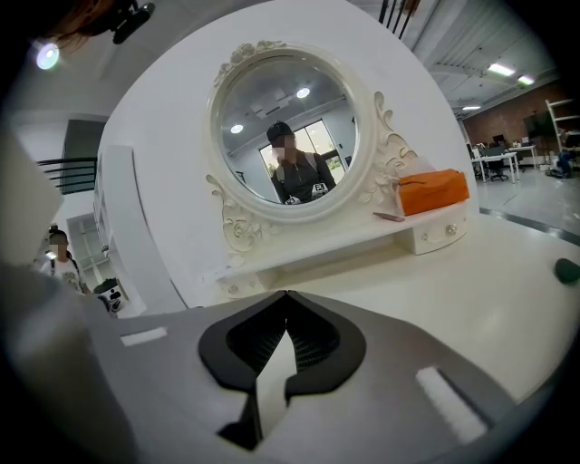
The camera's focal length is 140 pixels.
Input: Which object lies further away from the lens, the spot at (413,198) or the thin pink stick at (390,217)? Tell me briefly.
Output: It's the thin pink stick at (390,217).
Input: Distance of the spot at (246,105) relative to the thin pink stick at (390,217)? Tell me briefly.
Output: I'd say 0.573 m.
Input: What is the distance between the camera and the spot at (186,190)? Tell me briefly.
Output: Depth: 0.531 m.
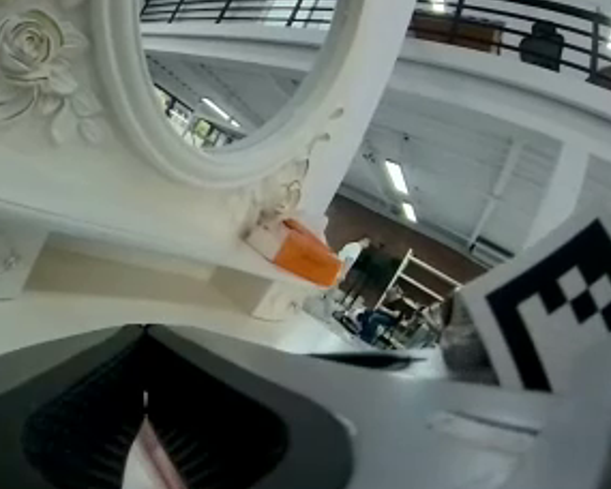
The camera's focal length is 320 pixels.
Input: Which object lies further away from the lens, the spot at (309,3) or the spot at (58,301)? Tell me briefly.
Output: It's the spot at (309,3).
Input: Distance of the spot at (58,301) relative to the spot at (241,52)? Tell me briefly.
Output: I'd say 4.273 m.
Input: What is the distance between the camera and the spot at (241,52)? Tell me briefly.
Output: Depth: 3.687 m.
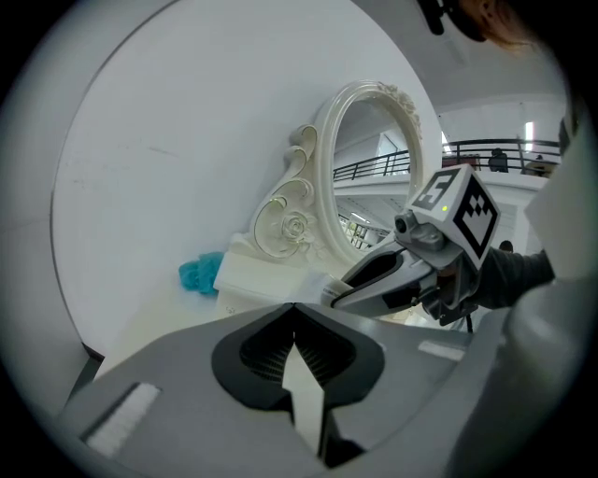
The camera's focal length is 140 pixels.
Input: Which object lies further away from the lens, the spot at (386,300) or the teal puff at (198,273)? Tell me briefly.
Output: It's the teal puff at (198,273).
Input: Distance of the spot at (263,219) relative to the teal puff at (198,273)? Tell me briefly.
Output: I'd say 0.171 m.
Input: What is the distance between the camera and the spot at (213,145)? Tell me briefly.
Output: Depth: 0.251 m.
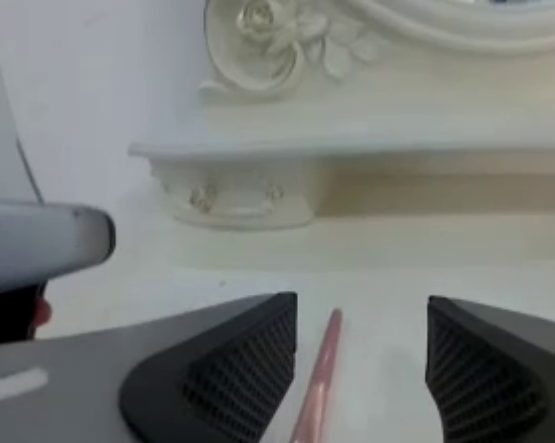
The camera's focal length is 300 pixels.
Input: Which object lies further away from the lens, the spot at (408,24) or the pink stick at (312,428)? Tell me briefly.
Output: It's the spot at (408,24).
Input: Distance of the pink stick at (312,428) relative to the spot at (182,226)? Tell me briefly.
Output: I'd say 0.243 m.
Input: What is the distance between the camera and the spot at (184,148)? Tell me briefly.
Output: Depth: 0.259 m.
